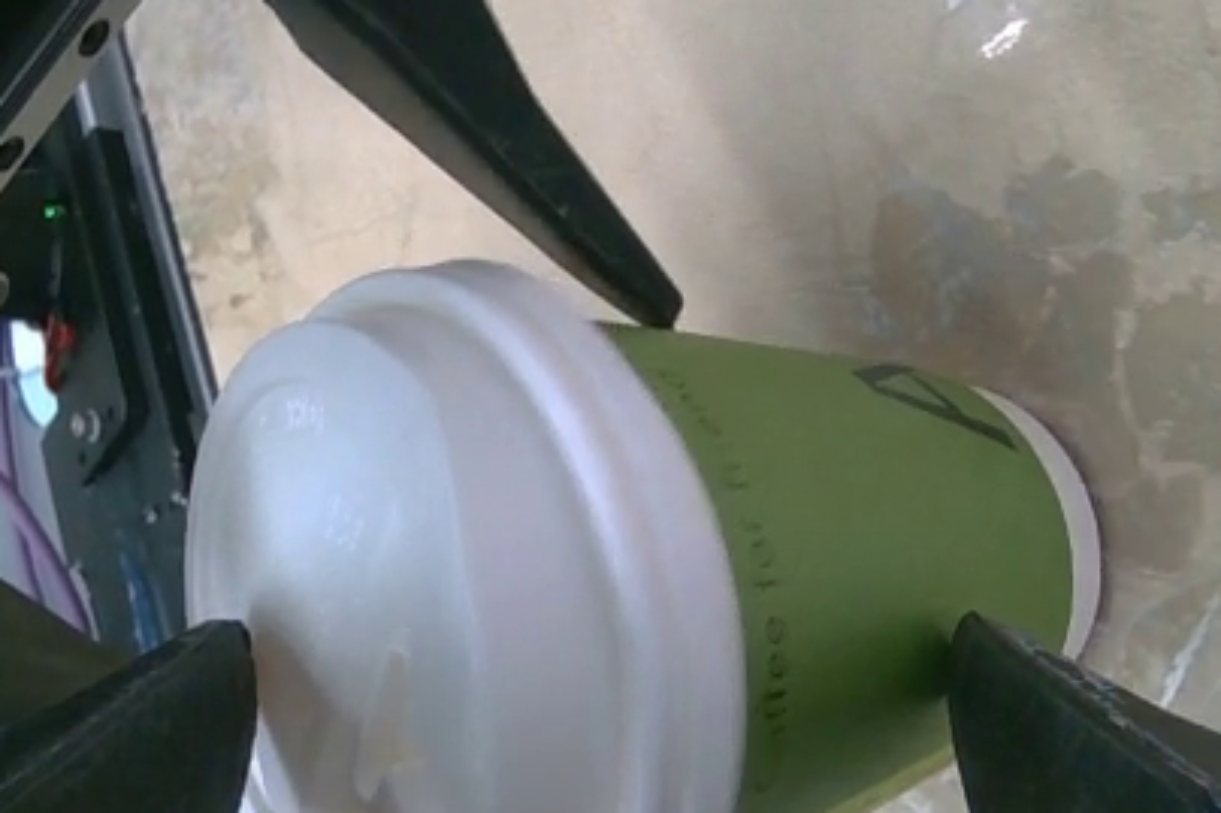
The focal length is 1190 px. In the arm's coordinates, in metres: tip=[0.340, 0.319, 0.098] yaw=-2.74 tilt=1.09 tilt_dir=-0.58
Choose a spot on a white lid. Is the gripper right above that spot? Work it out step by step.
White lid: at (451, 521)
Going straight down, the gripper lands at: (602, 645)
Offset right in the picture: about 0.019 m, ignoring height (the point only appears left of the landing spot because of the viewpoint)
Offset up in the picture: about 0.018 m
Picture right, in the arm's axes = (cos(yaw), sin(yaw)) = (cos(-2.74), sin(-2.74)) = (-0.920, -0.391)
Picture up, in the arm's axes = (-sin(yaw), cos(yaw)) = (0.391, -0.920)
Move = offset right * picture right + offset up * picture up = 0.019 * (-0.920, -0.391) + 0.018 * (0.391, -0.920) = (-0.010, -0.024) m
Goal = tip + move = (0.340, 0.319) + (-0.010, -0.024) = (0.330, 0.295) m
Length of the move = sqrt((-0.010)^2 + (-0.024)^2) = 0.026 m
Lined up (within 0.02 m)? 0.026 >= 0.02, so no
